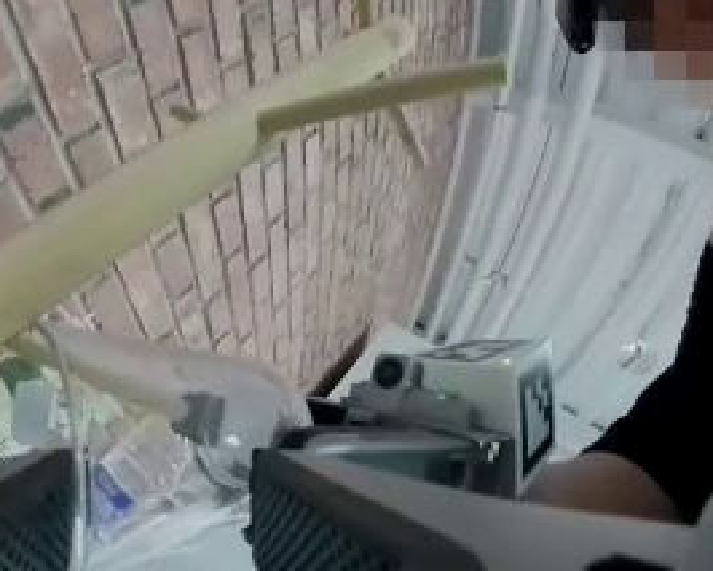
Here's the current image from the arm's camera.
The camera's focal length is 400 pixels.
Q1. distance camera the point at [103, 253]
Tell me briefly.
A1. Maybe 8.0 centimetres.

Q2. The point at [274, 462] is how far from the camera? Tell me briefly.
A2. About 9.1 centimetres from the camera.

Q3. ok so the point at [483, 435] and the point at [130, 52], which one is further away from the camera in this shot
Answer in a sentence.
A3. It would be the point at [130, 52].

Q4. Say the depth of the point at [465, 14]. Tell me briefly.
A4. About 131.0 centimetres.

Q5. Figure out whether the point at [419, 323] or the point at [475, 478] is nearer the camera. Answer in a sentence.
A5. The point at [475, 478] is closer to the camera.

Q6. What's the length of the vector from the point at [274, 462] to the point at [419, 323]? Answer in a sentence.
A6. I get 272.9 centimetres.

